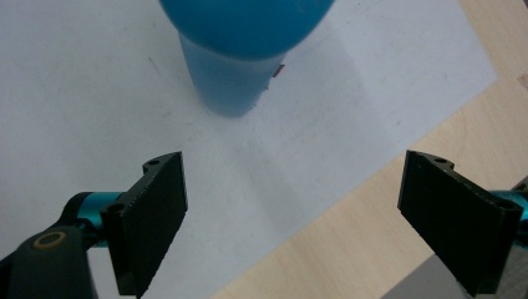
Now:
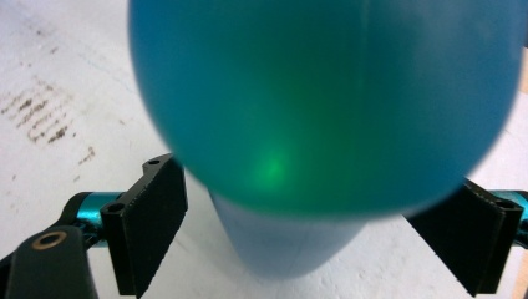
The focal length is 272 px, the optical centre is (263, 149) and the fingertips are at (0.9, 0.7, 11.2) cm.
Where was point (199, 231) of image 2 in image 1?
[172, 64]
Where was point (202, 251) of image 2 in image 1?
[171, 77]
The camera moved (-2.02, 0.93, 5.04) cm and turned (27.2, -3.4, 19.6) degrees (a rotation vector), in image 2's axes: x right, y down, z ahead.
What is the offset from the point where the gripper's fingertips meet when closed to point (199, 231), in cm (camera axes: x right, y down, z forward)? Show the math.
Same point in image 1: (172, 64)
Lens distortion: small
Corrected for the turn = (172, 64) rotated by (-27.2, 3.4, -19.6) degrees = (190, 226)
Disparity in x = 190 - 199 = -9 px, too small to triangulate
Estimated depth: about 17.7 cm
Right of the camera = (x - centre x) * depth / focal length = (199 - 263) * 17.7 / 272 = -4.2 cm
Down from the camera = (y - centre y) * depth / focal length = (231 - 149) * 17.7 / 272 = 5.3 cm
Offset = (right, down, depth) - fingertips = (-4.2, 5.3, 17.7) - (0.9, 0.7, 11.2) = (-5.1, 4.6, 6.5) cm
Between the fingers? no
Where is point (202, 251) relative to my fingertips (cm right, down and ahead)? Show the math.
Same point in image 1: (171, 77)
Lens distortion: small
Corrected for the turn = (171, 77) rotated by (-27.2, 3.4, -19.6) degrees = (191, 239)
Disparity in y = 239 - 251 = -12 px
Pixels from centre = 239 - 149 = 90 px
Depth = (focal length * move down - pixels from centre * move ahead) / disparity = (272 * 0.93 - 90 * 5.04) / (-12) = (252.96 - 453.6) / (-12) = -200.64 / (-12) = 16.7 cm
Right of the camera = (x - centre x) * depth / focal length = (202 - 263) * 16.7 / 272 = -3.7 cm
Down from the camera = (y - centre y) * depth / focal length = (251 - 149) * 16.7 / 272 = 6.3 cm
Offset = (right, down, depth) - fingertips = (-3.7, 6.3, 16.7) - (0.9, 0.7, 11.2) = (-4.6, 5.6, 5.5) cm
Between the fingers? no
